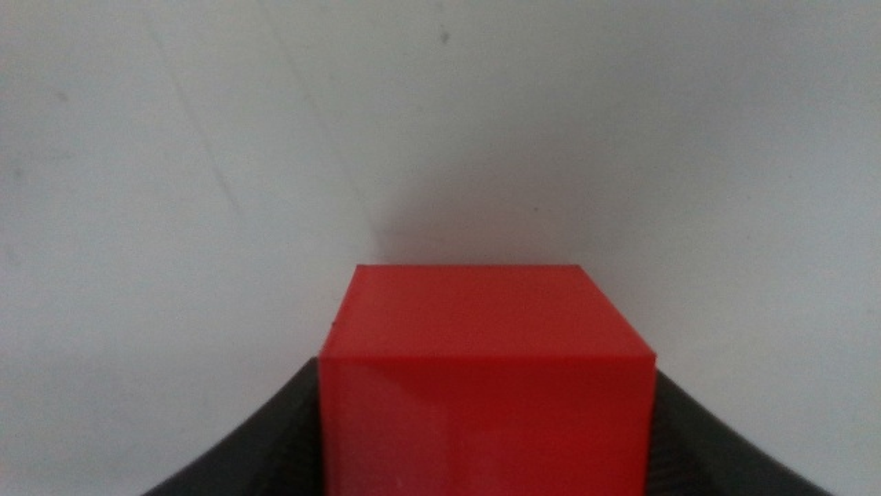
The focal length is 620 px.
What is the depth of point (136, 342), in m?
0.147
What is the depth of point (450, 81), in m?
0.135
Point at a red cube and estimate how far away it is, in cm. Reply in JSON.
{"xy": [487, 363], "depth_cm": 9.4}
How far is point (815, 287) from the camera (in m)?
0.150
